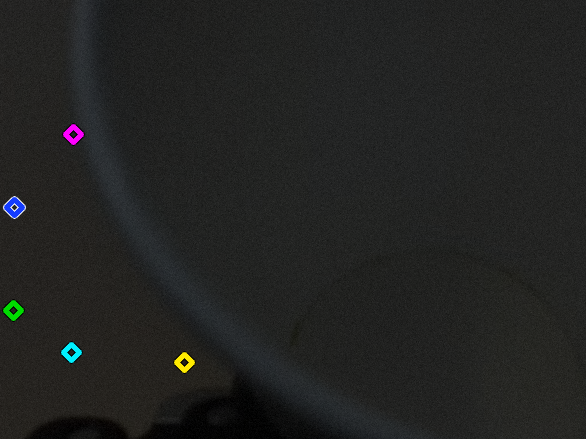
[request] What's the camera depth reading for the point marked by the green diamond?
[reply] Approximately 11in.
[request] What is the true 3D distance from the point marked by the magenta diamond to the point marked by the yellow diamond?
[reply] Approximately 3in.
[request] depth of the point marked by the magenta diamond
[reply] Its depth is about 11in.
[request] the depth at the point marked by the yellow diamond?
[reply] Looks like 11in.
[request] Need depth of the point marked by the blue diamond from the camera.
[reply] The point marked by the blue diamond sits about 11in away.
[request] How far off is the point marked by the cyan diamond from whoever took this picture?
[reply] Around 11in.
